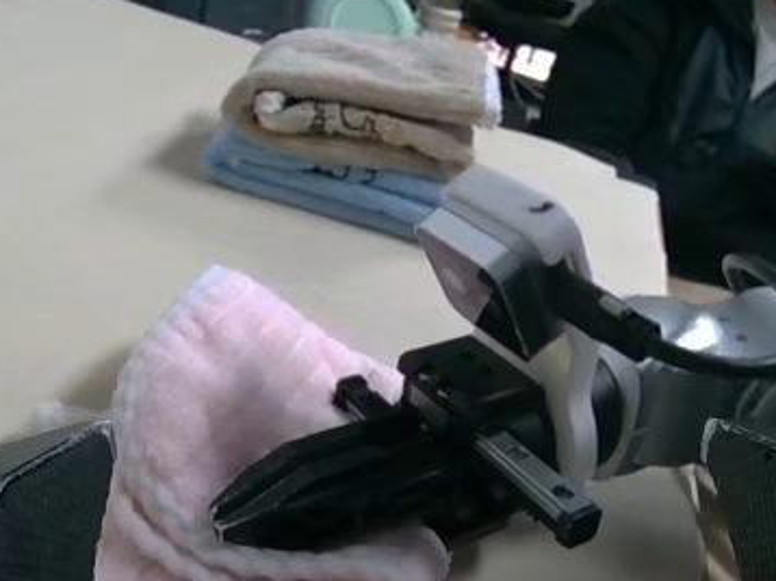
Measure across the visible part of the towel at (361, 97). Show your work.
Physical span: about 15.1 cm
Endpoints: (238, 81), (498, 116)
Apparent span = sqrt((498 - 238)^2 + (116 - 81)^2) = 262 px
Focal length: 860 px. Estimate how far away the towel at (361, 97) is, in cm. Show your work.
Distance from the camera = focal length * physical span / apparent span = 860 * 15.1 / 262 = 49.6 cm
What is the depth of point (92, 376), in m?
0.33
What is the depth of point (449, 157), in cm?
50.4
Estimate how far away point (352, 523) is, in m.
0.25
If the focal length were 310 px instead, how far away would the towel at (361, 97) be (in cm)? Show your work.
Distance from the camera = focal length * physical span / apparent span = 310 * 15.1 / 262 = 17.9 cm
